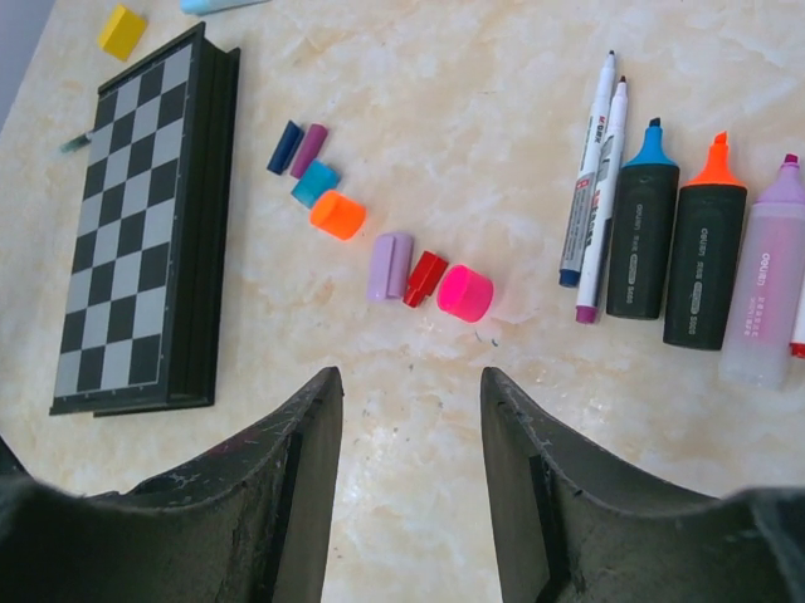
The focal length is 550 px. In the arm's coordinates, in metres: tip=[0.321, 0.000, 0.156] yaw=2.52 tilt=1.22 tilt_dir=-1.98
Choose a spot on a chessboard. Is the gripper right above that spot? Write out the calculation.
Chessboard: at (138, 344)
Where the gripper would land: (561, 419)
Gap right in the image ≈ -0.302 m
Gap up in the image ≈ 0.064 m
Image right, in the arm's axes = (cos(yaw), sin(yaw)) = (cos(2.52), sin(2.52)) = (-0.813, 0.582)
Image up, in the arm's axes = (-sin(yaw), cos(yaw)) = (-0.582, -0.813)
Move = gap right × image right + gap up × image up = -0.302 × (-0.813, 0.582) + 0.064 × (-0.582, -0.813) = (0.208, -0.228) m
New position = tip + move = (0.321, 0.000) + (0.208, -0.228) = (0.529, -0.228) m
Distance to move = √(0.208² + (-0.228)²) = 0.309 m
Lined up (within 0.02 m)? 0.309 ≥ 0.02, so no
